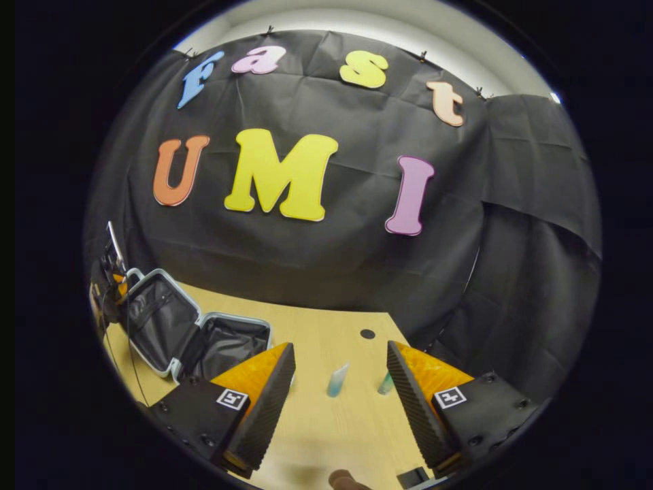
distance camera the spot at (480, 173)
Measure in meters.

About 0.827 meters.

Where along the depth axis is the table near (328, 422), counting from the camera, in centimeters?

About 34.5 centimeters.

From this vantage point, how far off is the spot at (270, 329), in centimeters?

About 56.9 centimeters.

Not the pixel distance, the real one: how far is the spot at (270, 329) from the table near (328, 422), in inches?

About 12.9 inches.

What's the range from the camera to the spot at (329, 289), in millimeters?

About 833 millimeters.

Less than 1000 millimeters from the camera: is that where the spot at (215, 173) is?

Yes.

